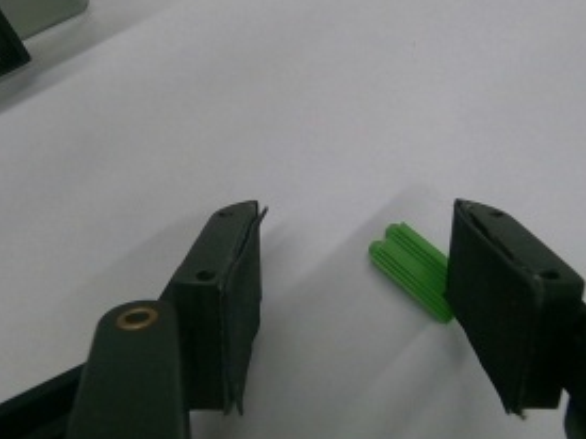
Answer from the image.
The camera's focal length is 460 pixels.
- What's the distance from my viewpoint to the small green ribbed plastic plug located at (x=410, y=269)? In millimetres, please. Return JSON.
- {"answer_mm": 111}
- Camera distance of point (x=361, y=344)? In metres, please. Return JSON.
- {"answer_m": 0.107}
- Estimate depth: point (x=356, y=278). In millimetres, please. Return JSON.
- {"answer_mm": 113}
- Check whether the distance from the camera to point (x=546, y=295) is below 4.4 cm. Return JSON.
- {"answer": false}
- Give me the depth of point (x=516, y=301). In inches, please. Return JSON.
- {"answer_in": 2.7}
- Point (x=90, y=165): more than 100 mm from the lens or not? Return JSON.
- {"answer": true}
